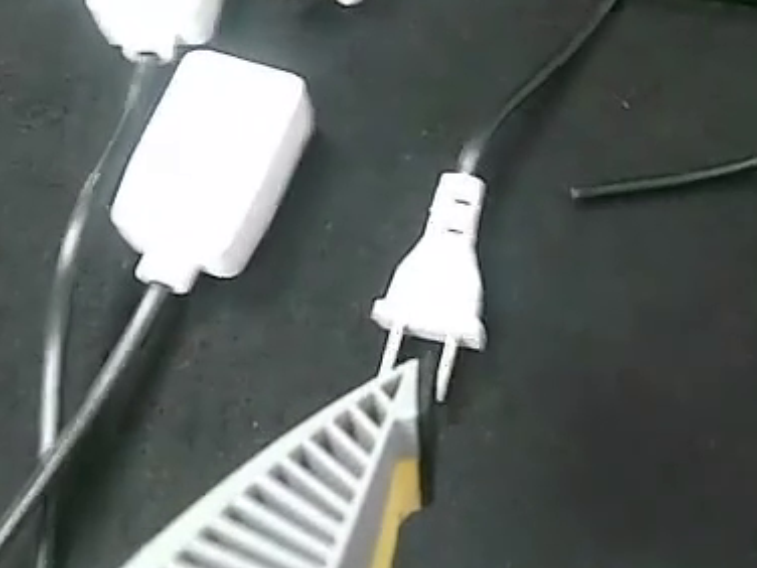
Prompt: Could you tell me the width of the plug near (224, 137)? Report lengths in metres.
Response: 0.036 metres, roughly.

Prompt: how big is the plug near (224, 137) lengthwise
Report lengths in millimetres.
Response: About 59 millimetres, I think.

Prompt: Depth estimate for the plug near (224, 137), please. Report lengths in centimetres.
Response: Looks like 22.0 centimetres.

